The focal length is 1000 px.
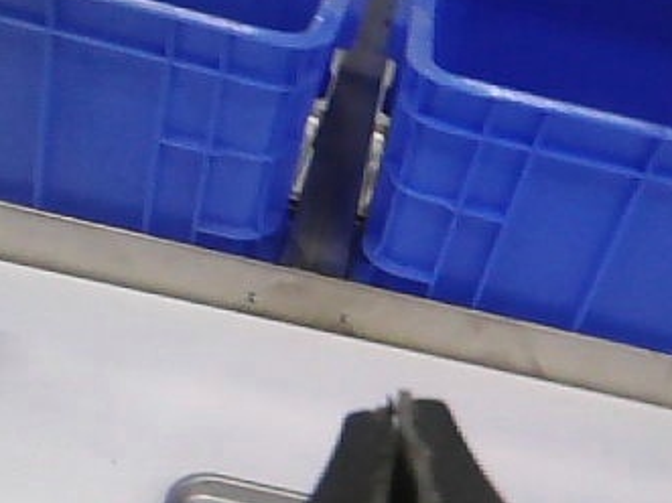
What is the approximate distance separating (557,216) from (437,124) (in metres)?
0.091

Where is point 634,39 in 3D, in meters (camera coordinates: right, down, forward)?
(0.245, -0.174, 0.808)

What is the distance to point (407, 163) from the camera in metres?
0.560

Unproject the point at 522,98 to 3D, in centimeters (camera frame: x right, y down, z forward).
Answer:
(9.9, -8.1, 52.1)

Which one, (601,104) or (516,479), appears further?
(601,104)

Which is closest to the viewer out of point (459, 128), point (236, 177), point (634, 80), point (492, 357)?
point (459, 128)

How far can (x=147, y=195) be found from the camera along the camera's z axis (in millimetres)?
586

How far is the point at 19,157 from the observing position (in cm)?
58.6

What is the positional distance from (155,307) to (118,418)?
4.16 inches

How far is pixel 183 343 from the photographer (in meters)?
0.568

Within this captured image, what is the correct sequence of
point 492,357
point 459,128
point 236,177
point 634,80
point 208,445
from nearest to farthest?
point 208,445, point 459,128, point 236,177, point 492,357, point 634,80

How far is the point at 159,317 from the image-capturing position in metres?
0.585

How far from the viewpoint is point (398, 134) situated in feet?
1.860

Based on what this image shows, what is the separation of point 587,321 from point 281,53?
0.249 m

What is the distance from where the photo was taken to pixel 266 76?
0.531 meters

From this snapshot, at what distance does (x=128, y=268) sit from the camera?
603mm

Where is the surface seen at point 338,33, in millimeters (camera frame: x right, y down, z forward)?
(1, -122, 555)

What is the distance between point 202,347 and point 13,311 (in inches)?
4.10

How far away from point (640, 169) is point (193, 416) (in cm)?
27.1

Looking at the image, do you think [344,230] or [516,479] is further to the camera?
[344,230]

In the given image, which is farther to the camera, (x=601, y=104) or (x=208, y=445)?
(x=601, y=104)

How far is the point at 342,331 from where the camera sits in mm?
612

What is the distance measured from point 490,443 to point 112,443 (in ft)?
0.655
